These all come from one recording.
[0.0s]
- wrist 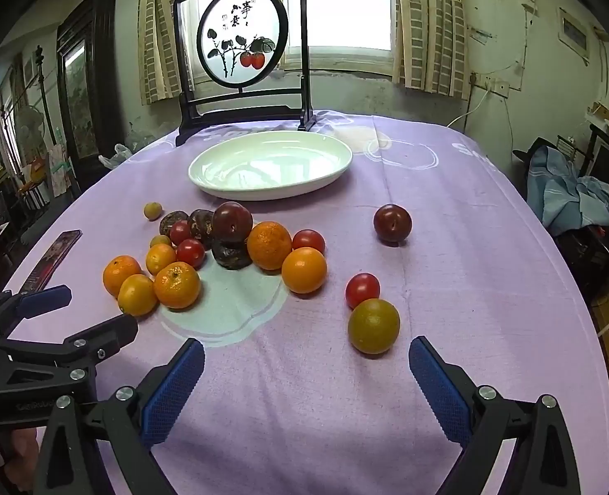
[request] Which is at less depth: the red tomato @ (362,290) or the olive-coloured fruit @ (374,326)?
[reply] The olive-coloured fruit.
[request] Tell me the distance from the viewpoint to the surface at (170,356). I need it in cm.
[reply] 16.9 cm.
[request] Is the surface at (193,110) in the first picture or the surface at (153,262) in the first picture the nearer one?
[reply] The surface at (153,262) in the first picture.
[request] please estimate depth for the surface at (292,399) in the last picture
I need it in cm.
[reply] 14.7 cm.
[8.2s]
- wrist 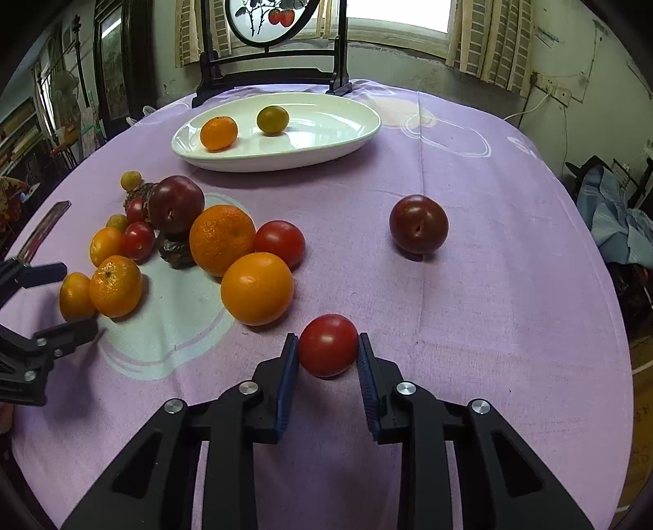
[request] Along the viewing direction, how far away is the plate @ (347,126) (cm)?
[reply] 28.9 cm.
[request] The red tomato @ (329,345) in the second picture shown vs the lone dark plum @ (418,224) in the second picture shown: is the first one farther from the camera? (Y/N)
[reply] N.
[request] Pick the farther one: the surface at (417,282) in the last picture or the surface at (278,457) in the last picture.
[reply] The surface at (417,282) in the last picture.
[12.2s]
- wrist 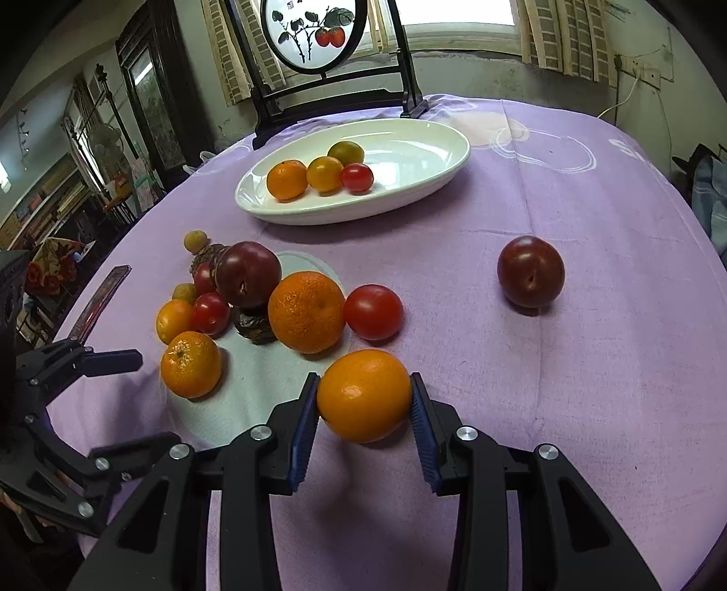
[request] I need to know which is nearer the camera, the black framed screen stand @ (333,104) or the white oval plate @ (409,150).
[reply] The white oval plate.
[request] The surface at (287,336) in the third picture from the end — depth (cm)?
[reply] 18.6 cm.
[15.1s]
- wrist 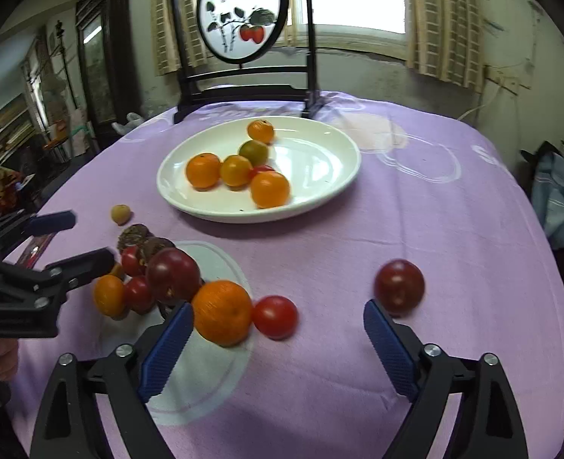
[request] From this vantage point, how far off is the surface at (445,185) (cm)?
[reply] 25.9 cm.
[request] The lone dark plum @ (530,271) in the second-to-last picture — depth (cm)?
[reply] 12.7 cm.
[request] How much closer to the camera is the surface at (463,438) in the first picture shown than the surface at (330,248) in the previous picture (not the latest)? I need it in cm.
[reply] 16.6 cm.
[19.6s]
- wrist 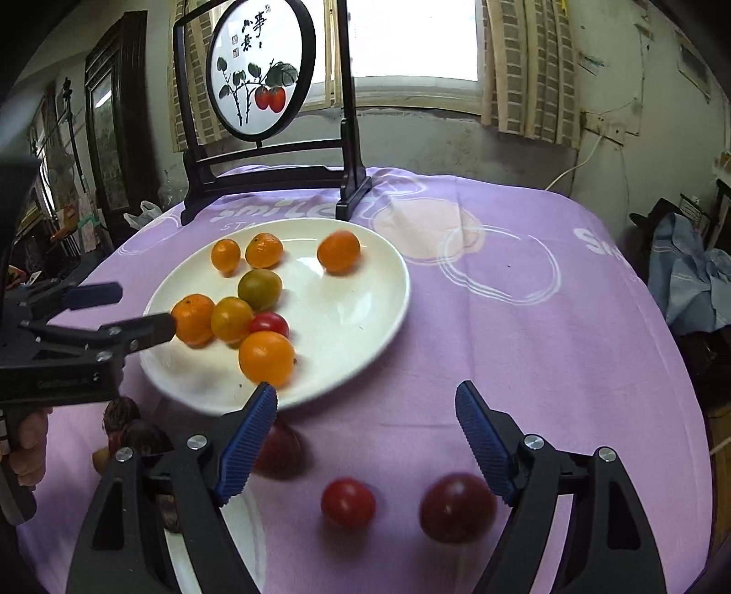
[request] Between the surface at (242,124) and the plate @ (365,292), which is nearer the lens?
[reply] The plate @ (365,292).
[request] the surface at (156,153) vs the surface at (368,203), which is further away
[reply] The surface at (156,153).
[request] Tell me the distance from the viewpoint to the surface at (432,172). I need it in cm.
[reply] 94.3 cm.
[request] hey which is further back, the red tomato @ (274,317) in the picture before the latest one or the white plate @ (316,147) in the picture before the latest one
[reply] The white plate.
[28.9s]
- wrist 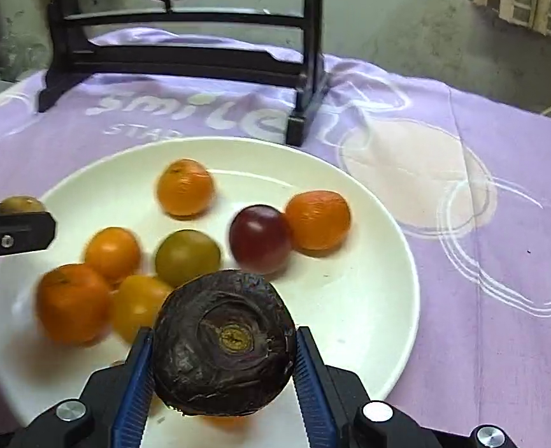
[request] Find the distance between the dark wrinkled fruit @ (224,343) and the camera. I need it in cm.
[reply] 10.3 cm.
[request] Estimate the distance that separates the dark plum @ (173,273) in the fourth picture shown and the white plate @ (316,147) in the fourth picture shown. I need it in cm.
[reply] 26.9 cm.
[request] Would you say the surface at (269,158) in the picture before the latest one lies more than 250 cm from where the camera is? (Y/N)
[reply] N.
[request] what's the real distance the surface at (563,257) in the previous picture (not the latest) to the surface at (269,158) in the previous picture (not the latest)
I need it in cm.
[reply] 116.6 cm.
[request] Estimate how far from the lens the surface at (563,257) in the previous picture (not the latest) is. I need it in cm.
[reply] 28.6 cm.
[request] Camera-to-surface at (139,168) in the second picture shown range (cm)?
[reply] 25.3 cm.
